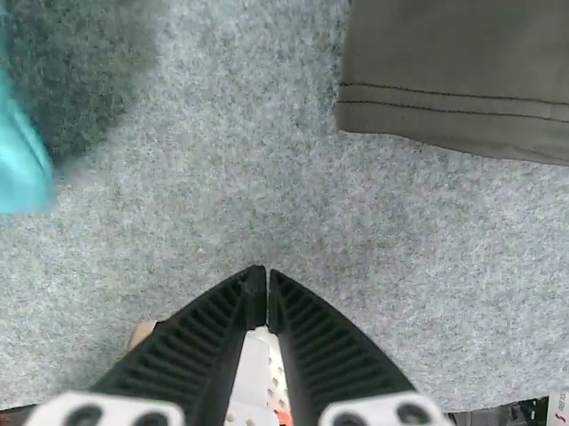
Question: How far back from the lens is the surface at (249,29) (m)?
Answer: It's roughly 0.185 m from the lens.

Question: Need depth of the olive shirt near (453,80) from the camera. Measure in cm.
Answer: It's 16.6 cm away.

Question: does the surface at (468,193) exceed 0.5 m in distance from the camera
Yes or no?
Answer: No.

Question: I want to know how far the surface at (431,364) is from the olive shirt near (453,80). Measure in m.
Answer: roughly 0.174 m

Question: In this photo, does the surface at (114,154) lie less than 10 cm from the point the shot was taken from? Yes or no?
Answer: No.

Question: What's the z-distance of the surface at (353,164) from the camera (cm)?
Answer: Close to 20.8 cm.

